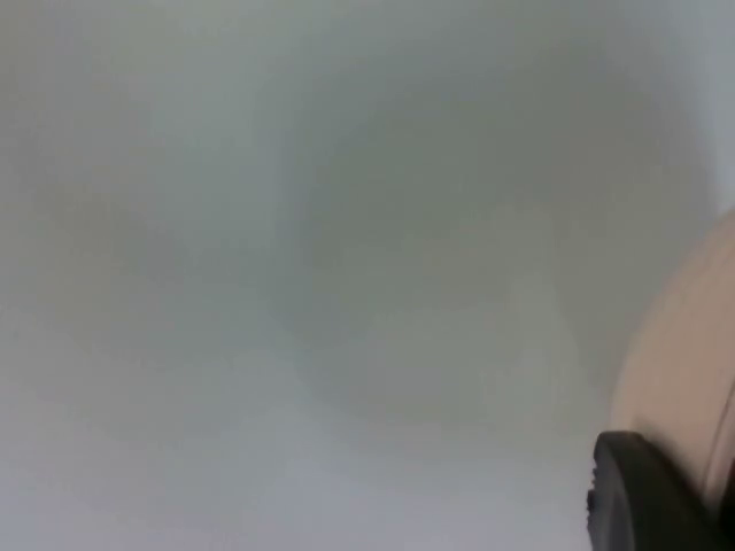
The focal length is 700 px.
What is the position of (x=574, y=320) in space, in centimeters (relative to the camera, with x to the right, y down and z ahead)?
(6.4, 1.0, 22.3)

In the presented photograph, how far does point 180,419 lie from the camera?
0.634 ft

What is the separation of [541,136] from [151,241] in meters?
0.12

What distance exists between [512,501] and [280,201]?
11.9 centimetres

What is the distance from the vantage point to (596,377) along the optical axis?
22.8cm

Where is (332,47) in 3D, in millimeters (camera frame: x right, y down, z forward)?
(-11, -66, 194)

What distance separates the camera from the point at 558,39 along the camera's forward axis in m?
0.21

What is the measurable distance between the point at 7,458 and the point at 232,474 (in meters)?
0.06

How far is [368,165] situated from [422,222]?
23 millimetres

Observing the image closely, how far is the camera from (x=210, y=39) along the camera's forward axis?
0.606 feet

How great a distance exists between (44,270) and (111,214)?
0.02 meters

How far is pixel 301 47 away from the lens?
0.19 meters

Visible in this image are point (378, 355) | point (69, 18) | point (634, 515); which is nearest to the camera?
point (634, 515)

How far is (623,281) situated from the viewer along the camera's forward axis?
8.89 inches

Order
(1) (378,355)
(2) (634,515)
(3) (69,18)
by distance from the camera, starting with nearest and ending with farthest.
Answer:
(2) (634,515) < (3) (69,18) < (1) (378,355)

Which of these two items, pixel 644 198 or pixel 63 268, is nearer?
pixel 63 268

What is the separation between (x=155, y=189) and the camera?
185mm

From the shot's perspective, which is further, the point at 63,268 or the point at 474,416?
the point at 474,416

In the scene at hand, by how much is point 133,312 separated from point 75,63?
64 mm

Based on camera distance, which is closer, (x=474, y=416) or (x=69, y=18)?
(x=69, y=18)

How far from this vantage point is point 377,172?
201mm

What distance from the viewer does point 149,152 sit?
0.18 m

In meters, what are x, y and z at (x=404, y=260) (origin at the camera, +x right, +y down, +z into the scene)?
(0.010, -0.008, 0.205)
